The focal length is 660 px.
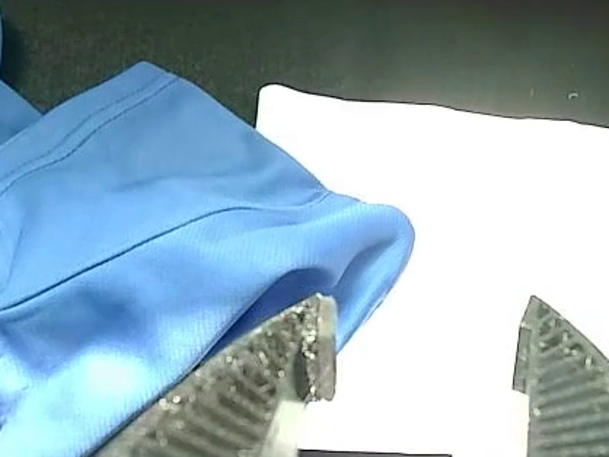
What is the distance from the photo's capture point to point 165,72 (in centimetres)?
28.7

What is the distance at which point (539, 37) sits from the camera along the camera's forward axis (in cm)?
31.9

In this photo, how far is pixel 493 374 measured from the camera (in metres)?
0.270

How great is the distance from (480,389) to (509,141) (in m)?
0.110

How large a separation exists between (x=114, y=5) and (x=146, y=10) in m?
0.014

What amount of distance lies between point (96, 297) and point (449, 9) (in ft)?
0.683

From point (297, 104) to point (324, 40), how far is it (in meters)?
0.037

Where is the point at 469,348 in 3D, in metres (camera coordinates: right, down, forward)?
(0.069, 0.050, 0.272)

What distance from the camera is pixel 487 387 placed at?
26.9 centimetres

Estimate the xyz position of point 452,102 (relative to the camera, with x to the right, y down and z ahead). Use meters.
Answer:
(0.070, -0.060, 0.308)

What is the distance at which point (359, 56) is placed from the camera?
308 mm

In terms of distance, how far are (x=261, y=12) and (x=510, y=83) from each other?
0.124 metres

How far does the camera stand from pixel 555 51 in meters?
0.318

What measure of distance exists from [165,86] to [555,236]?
18.1 cm

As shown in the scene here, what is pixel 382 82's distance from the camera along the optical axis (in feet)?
1.006

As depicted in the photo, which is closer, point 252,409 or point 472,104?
point 252,409

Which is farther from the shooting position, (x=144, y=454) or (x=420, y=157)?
(x=420, y=157)

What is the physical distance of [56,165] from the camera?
0.875 ft

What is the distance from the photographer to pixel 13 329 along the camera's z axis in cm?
24.4

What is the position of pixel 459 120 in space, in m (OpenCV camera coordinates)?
(0.071, -0.050, 0.298)

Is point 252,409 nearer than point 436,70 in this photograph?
Yes
